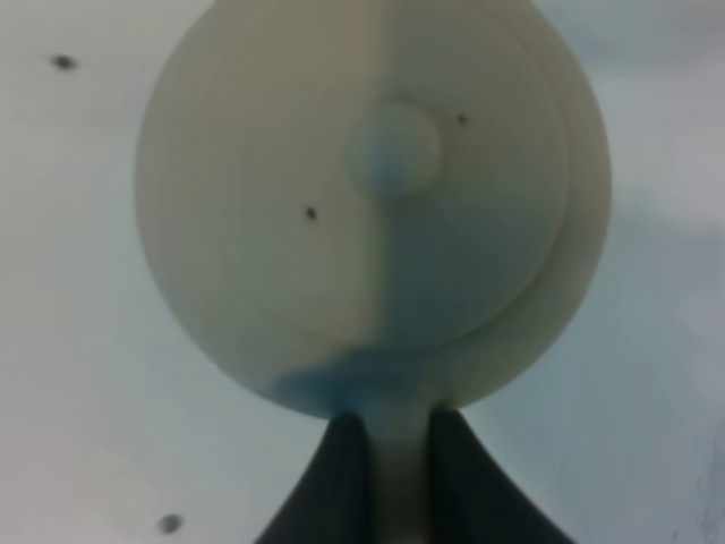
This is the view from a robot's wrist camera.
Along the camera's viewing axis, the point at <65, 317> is 244 mm out.
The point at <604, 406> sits 274 mm from the camera.
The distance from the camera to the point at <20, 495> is 235 mm.
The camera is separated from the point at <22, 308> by 242 mm.
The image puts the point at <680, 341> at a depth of 279 mm.
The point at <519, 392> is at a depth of 269 mm.
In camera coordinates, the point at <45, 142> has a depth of 248 mm.
